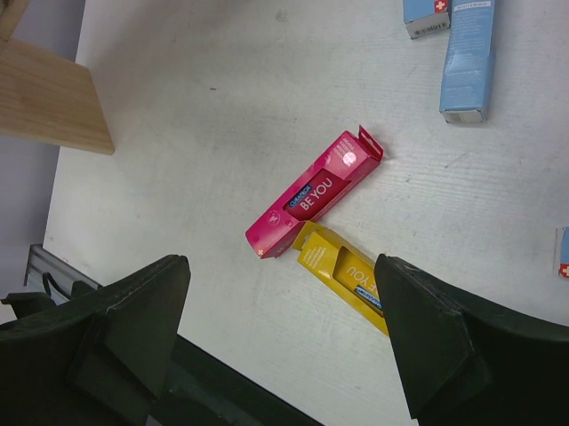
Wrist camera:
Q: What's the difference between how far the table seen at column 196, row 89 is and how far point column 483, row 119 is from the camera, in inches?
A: approximately 8.0 inches
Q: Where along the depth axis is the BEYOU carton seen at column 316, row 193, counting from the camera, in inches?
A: approximately 14.2 inches
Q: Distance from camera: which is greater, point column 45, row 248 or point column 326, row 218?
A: point column 45, row 248
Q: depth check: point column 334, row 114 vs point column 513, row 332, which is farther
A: point column 334, row 114
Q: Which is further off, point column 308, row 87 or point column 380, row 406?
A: point column 308, row 87
